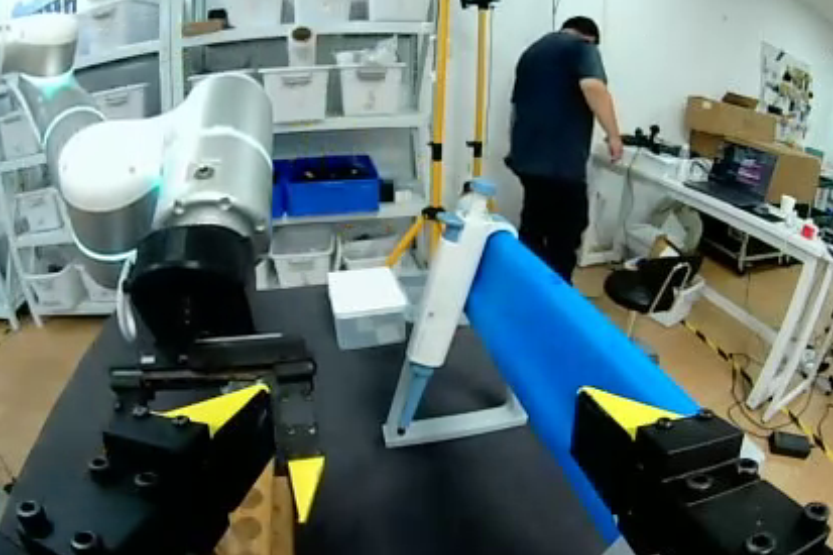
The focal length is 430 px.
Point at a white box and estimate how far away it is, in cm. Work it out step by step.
Position in the image: (370, 305)
Endpoints: (333, 312), (407, 302)
Span in the image = √((407 - 333)² + (312 - 302)²) = 75 px
Actual span ≈ 10.5 cm
Distance = focal length · actual span / span in the image = 430 · 10.5 / 75 = 60.2 cm
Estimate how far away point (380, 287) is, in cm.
63.7
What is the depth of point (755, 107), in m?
2.77
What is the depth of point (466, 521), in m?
0.34
